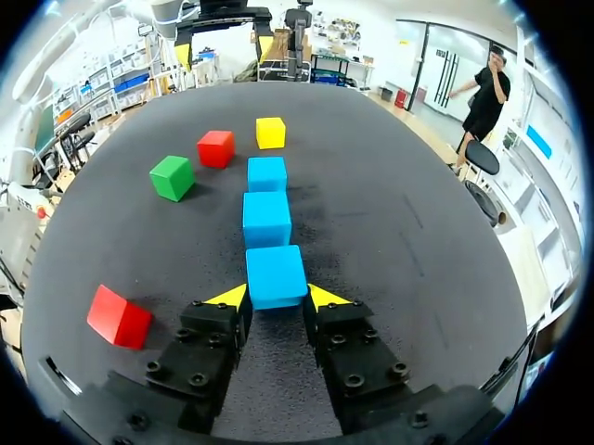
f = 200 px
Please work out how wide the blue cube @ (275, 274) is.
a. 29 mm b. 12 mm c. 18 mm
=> a
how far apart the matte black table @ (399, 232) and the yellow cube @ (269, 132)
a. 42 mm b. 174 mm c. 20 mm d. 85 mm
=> b
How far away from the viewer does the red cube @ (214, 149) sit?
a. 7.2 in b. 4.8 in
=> a
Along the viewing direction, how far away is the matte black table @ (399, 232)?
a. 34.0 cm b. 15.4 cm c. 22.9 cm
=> b
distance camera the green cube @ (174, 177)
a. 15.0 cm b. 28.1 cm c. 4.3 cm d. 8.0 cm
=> a
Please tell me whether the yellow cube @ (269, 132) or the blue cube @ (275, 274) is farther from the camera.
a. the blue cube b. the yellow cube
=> b
